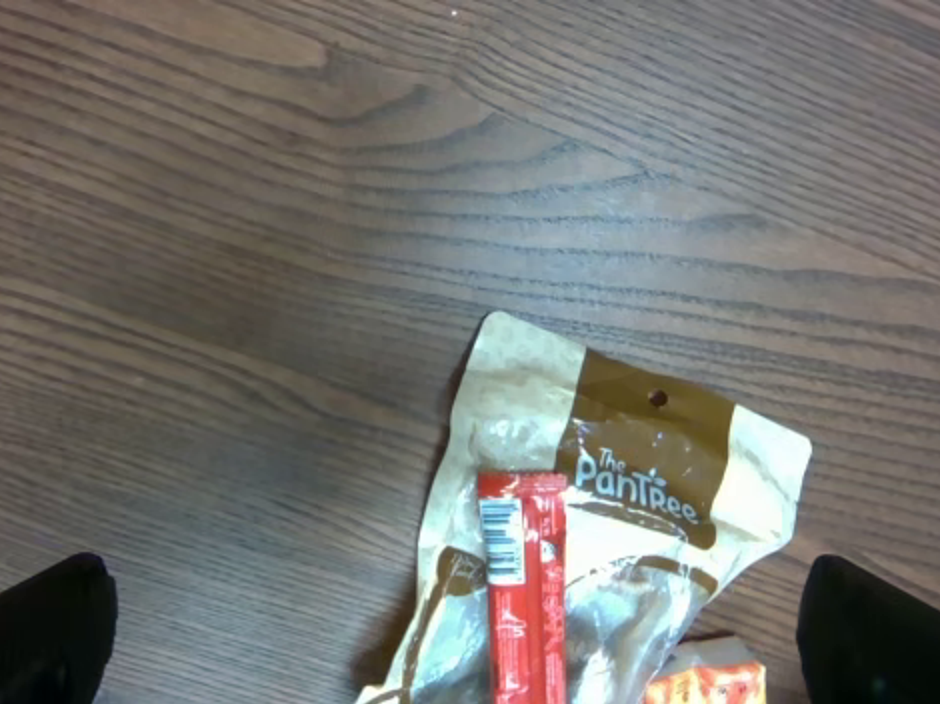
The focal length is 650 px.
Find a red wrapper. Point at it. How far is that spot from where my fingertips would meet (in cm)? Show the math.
Where the fingertips would meet: pixel (441, 592), depth ≈ 9.5 cm
Red wrapper: pixel (519, 497), depth ≈ 24.4 cm
Forward = object depth - fingertip depth = 24.4 - 9.5 = 14.9 cm
Right of the fingertips ≈ 2.8 cm
Down from the fingertips ≈ 1.7 cm
Straight-line distance = sqrt(forward^2 + right^2 + down^2) = sqrt(14.9^2 + 2.8^2 + 1.7^2) = 15.3 cm
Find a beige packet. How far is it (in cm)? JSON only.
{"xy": [683, 469], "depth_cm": 25.8}
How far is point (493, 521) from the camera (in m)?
0.24
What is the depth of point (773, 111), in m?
0.26
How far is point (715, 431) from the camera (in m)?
0.27
